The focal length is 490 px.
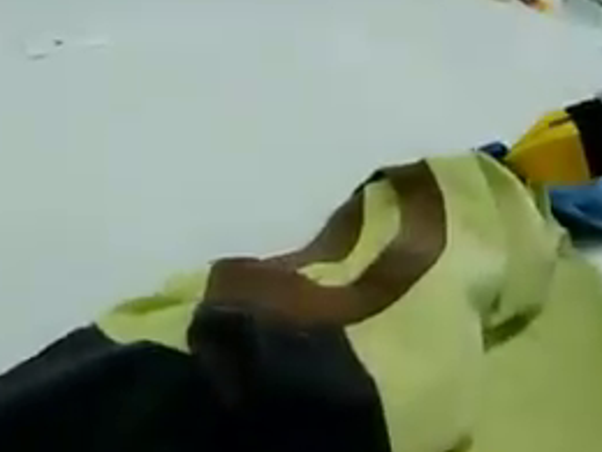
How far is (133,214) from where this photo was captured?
0.234 metres

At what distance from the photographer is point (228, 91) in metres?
0.356

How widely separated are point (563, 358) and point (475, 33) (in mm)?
632

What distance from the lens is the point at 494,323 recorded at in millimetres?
199

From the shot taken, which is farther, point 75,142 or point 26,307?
point 75,142

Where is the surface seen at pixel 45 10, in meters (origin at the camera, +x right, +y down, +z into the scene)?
(-0.293, -0.254, 0.474)

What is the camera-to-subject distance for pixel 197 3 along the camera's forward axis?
539 millimetres

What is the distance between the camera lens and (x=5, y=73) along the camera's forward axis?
33.8cm

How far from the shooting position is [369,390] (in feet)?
0.423

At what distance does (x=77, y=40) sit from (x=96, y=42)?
0.068 ft

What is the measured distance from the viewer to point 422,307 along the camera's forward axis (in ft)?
0.528

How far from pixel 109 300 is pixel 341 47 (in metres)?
0.381

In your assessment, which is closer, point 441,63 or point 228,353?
point 228,353

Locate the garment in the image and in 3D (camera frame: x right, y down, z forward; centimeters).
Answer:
(311, 404), at (0.3, 4.5, 11.9)

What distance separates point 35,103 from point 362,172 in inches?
9.13

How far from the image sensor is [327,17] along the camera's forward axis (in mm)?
570

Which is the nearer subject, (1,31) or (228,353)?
(228,353)

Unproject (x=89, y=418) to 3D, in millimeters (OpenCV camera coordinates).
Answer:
(-63, 56, 128)
